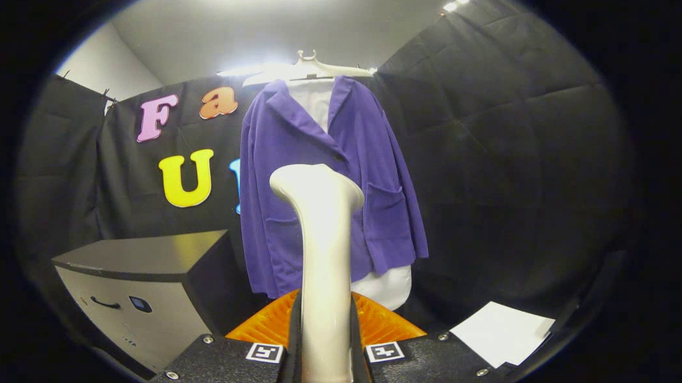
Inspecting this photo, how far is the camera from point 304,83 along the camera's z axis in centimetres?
49.6

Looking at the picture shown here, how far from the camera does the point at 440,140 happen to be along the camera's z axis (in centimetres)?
84.6

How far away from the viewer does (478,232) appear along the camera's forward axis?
0.685 metres

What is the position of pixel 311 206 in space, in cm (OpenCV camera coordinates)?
(-2.0, 1.2, 14.5)

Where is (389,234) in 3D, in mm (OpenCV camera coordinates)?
(114, 114, 477)

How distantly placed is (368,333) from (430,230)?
3.202ft

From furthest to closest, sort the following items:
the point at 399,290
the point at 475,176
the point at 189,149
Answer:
the point at 189,149 > the point at 475,176 > the point at 399,290

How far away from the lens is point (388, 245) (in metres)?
0.472

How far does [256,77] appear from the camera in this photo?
49.4cm

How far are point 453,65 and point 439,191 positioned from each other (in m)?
0.652

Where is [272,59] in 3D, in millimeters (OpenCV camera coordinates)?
(-696, -1656, 1787)

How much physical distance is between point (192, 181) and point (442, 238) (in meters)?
1.223

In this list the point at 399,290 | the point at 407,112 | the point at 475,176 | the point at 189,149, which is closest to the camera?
the point at 399,290

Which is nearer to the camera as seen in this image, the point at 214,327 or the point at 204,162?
the point at 214,327

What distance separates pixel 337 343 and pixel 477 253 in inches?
32.80

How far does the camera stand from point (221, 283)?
1.053 feet

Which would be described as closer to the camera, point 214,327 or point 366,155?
point 214,327

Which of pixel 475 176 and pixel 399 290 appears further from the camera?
pixel 475 176

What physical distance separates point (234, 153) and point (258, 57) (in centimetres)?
169.8

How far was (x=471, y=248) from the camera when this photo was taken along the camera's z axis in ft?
2.335

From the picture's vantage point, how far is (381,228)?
0.470 m

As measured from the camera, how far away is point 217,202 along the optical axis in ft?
2.887

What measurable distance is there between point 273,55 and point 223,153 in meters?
1.741
